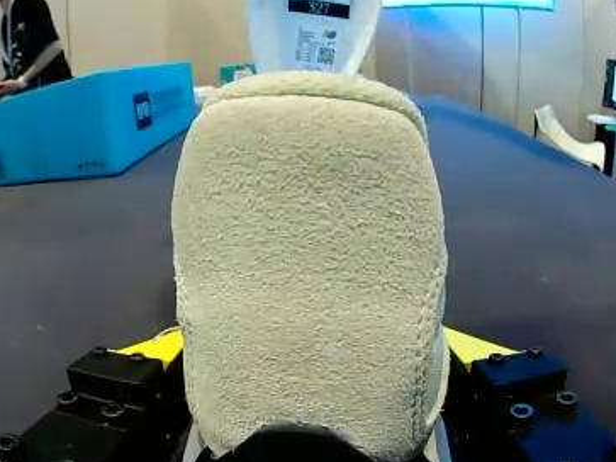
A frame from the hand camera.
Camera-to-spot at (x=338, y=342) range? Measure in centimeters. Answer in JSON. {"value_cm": 5.3}
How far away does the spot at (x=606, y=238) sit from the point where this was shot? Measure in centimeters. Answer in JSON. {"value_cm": 21.8}
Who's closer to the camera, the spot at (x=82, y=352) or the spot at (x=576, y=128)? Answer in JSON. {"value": "spot at (x=82, y=352)"}
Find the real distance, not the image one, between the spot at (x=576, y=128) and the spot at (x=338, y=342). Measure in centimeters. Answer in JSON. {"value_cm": 272.7}
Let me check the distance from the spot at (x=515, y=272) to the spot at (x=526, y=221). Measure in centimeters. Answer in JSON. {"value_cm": 8.3}
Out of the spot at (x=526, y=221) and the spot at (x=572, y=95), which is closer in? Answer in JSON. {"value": "spot at (x=526, y=221)"}
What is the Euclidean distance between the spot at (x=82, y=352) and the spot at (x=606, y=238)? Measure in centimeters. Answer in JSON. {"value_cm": 37.1}
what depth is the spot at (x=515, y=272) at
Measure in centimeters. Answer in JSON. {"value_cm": 20.2}
